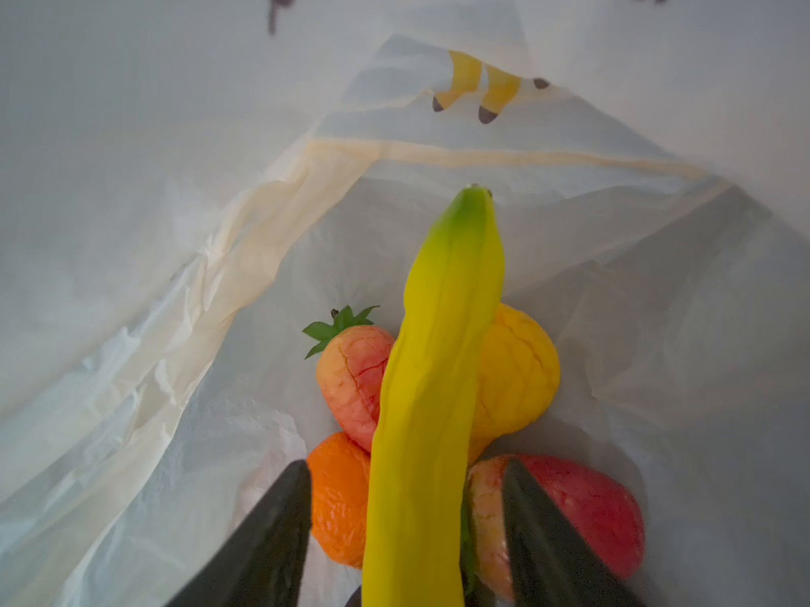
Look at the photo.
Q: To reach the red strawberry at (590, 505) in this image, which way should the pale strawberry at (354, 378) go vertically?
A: down
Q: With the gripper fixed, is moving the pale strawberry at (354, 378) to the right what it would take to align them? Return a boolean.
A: true
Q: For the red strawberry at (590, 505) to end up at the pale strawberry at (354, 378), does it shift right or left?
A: left
